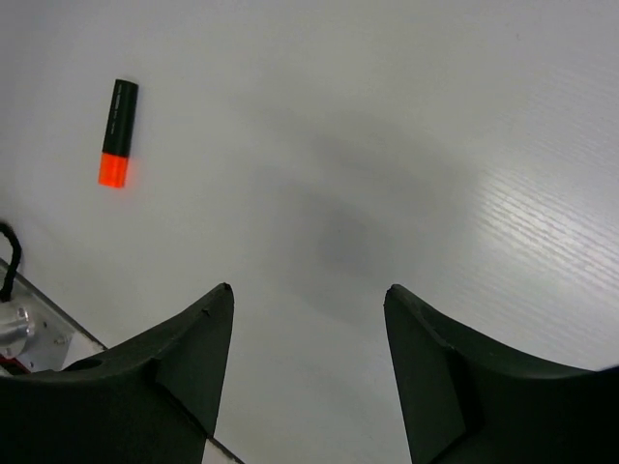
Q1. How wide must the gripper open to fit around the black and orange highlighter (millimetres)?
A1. 24

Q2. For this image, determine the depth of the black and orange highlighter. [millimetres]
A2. 371

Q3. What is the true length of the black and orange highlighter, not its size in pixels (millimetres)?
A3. 103

